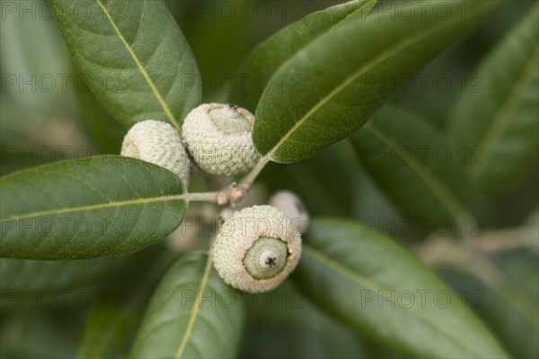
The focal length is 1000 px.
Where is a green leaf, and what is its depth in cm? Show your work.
Pixel: (501, 112)
Edge pixels: (483, 192), (535, 4)
Size in pixels = √((535 − 483)² + (192 − 4)²) = 195 px
Real size ≈ 4.0 cm
Distance from the camera = focal length × real size / size in pixels = 1000 × 4.0 / 195 = 20.5 cm
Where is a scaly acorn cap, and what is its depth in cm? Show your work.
Pixel: (256, 249)
Edge pixels: (223, 279), (289, 219)
Size in pixels = √((289 − 223)² + (279 − 219)²) = 89 px
Real size ≈ 1.4 cm
Distance from the camera = focal length × real size / size in pixels = 1000 × 1.4 / 89 = 15.7 cm
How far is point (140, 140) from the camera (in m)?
0.16
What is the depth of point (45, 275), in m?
0.18
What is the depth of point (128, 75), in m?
0.16
